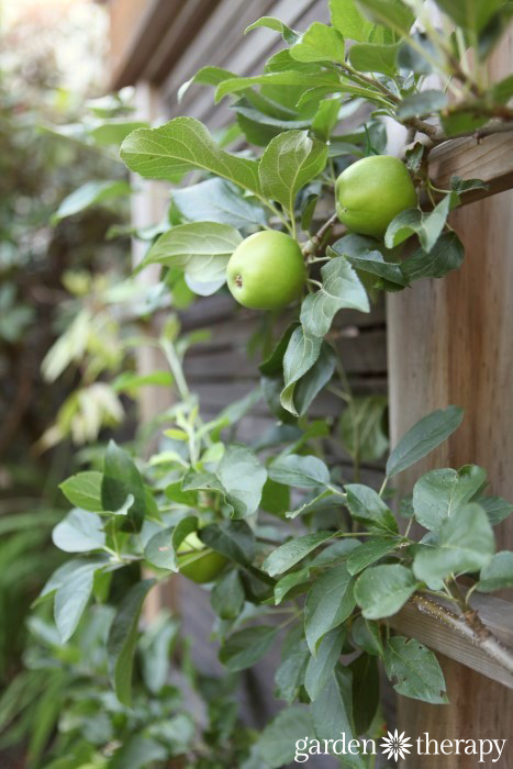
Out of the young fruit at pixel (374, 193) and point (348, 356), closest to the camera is the young fruit at pixel (374, 193).
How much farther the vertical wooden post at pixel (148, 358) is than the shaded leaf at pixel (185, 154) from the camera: 689 mm.
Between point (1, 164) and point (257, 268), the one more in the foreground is point (257, 268).
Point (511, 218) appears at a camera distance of 613 mm.
